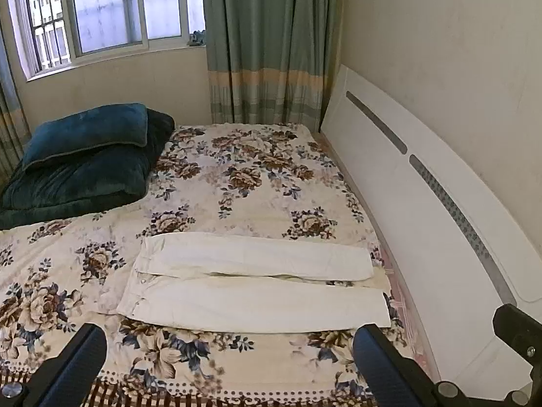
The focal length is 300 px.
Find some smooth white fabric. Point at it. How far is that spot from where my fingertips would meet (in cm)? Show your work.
Where the fingertips would meet: at (226, 314), depth ≈ 13.1 cm
Smooth white fabric: at (173, 252), depth ≈ 98.4 cm
Forward = object depth - fingertip depth = 98.4 - 13.1 = 85.3 cm
Right of the fingertips ≈ -17.6 cm
Down from the fingertips ≈ 2.1 cm
Total distance = √(forward² + right² + down²) = √(85.3² + (-17.6)² + 2.1²) = 87.1 cm
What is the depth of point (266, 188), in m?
1.22
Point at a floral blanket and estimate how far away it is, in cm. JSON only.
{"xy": [171, 392], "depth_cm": 64.7}
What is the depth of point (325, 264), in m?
0.92
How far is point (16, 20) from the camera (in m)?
1.25
